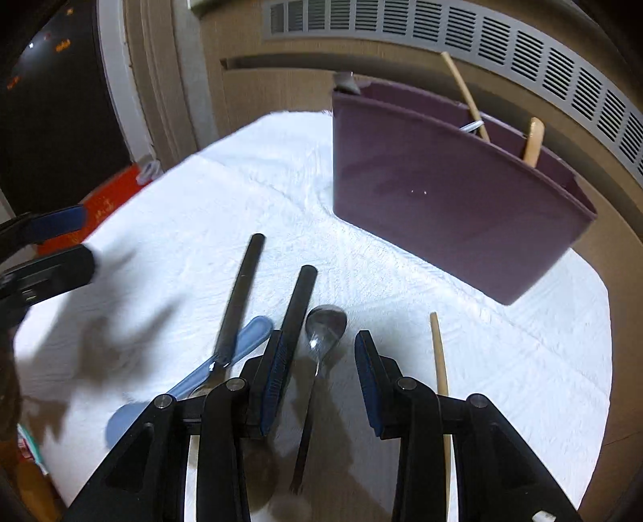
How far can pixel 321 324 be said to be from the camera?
0.471 ft

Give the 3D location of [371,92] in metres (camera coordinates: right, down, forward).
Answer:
(0.042, -0.145, 0.159)

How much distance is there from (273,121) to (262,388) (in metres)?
0.384

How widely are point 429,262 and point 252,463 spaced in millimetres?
180

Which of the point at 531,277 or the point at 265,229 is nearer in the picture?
the point at 531,277

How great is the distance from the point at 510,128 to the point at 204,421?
0.247 m

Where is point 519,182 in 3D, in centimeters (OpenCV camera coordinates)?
(10.6, -4.7, 9.3)

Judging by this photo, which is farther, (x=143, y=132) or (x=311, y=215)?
(x=143, y=132)

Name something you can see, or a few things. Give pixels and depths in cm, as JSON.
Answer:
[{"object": "smooth plum plastic caddy", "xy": [446, 209], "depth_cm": 13.7}, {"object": "steel spoon", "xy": [322, 333], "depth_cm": 14.0}]

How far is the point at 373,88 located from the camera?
0.512 feet

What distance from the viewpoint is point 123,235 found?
0.654 feet

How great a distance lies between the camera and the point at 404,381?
0.253 feet

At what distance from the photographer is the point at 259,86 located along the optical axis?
1.129 feet

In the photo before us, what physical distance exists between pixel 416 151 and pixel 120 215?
0.309m

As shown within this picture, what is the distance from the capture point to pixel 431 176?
128 mm

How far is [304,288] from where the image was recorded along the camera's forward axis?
0.163 metres

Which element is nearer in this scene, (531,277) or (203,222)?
(531,277)

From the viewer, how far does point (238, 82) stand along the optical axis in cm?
35.8
